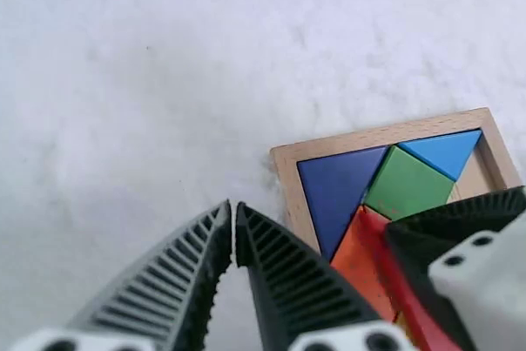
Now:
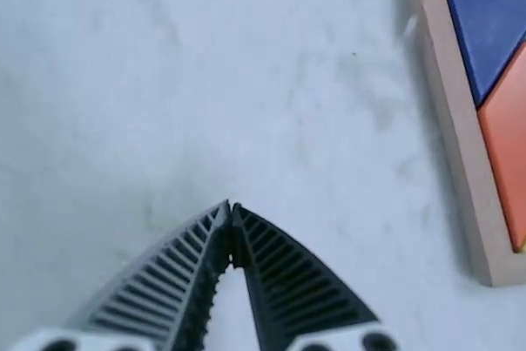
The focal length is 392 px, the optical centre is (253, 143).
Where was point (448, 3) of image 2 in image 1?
[300, 175]
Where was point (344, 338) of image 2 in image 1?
on the gripper
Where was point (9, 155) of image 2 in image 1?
out of view
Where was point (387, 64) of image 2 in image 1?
hidden
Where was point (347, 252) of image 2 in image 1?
out of view
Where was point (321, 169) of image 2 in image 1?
hidden
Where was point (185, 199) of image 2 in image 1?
out of view
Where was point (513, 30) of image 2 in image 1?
[350, 194]
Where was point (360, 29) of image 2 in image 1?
[233, 198]
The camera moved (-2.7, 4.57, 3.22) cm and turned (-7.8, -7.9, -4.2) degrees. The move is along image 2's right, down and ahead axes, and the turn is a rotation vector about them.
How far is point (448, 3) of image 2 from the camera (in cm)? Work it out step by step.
Match in image 1: (300, 175)
Lens distortion: small
With the camera's turn undone = (300, 175) rotated by (7.8, 7.9, 4.2) degrees = (355, 127)
Shift in y = 127 - 3 = 124 px
Pixels from centre = 127 - 143 = -16 px
Depth = (focal length × move down - pixels from centre × move ahead) / shift = (392 × 4.57 - (-16) × 3.22) / 124 = (1791.44 - (-51.52)) / 124 = 1842.96 / 124 = 14.9 cm
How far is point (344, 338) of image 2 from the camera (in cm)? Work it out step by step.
Match in image 1: it moves with the camera, so can't triangulate
Estimated depth ≈ 7.4 cm
